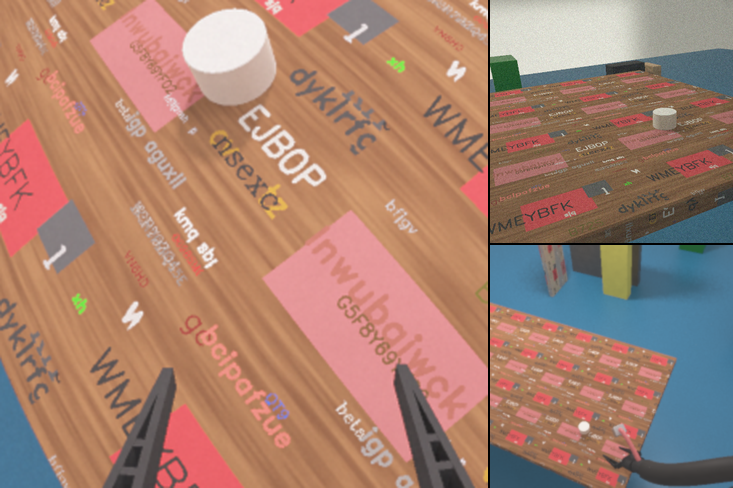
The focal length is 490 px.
- measured depth of the cylinder seen at (x=230, y=57): 0.21m
- the spot at (x=429, y=197) range from camera: 0.20m
- depth at the spot at (x=264, y=142): 0.22m
- deeper of the spot at (x=268, y=296) and the spot at (x=47, y=157): the spot at (x=47, y=157)
- range to the spot at (x=352, y=145): 0.21m
- camera range to the spot at (x=358, y=356): 0.18m
